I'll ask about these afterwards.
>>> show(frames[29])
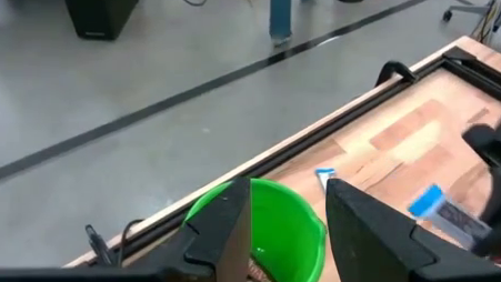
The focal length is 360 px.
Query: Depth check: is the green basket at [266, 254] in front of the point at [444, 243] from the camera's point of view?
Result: no
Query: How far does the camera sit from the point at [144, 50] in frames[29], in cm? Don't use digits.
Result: two hundred twenty-seven centimetres
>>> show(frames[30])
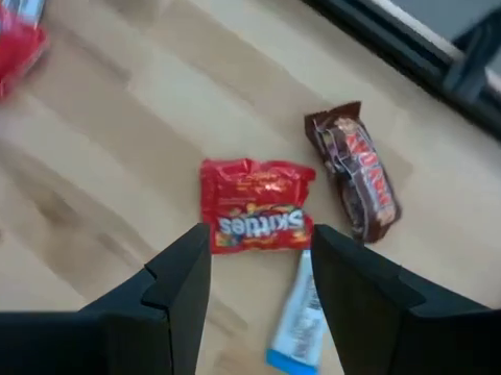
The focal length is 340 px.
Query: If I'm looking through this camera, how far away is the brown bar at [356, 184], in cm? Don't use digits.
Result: twenty-three centimetres
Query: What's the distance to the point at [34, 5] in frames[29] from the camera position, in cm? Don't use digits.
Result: two hundred fifty-seven centimetres
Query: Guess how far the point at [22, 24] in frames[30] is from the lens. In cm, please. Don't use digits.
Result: twenty-four centimetres
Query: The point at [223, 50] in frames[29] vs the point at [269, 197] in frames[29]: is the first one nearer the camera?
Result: no
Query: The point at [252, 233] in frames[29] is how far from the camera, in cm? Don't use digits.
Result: fifty-two centimetres
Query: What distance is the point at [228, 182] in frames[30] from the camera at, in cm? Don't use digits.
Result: twenty-four centimetres
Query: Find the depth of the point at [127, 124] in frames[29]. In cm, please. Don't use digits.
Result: one hundred eighty-six centimetres
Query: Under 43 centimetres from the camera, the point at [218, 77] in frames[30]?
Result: yes
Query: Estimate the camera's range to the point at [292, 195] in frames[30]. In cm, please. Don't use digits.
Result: twenty-three centimetres
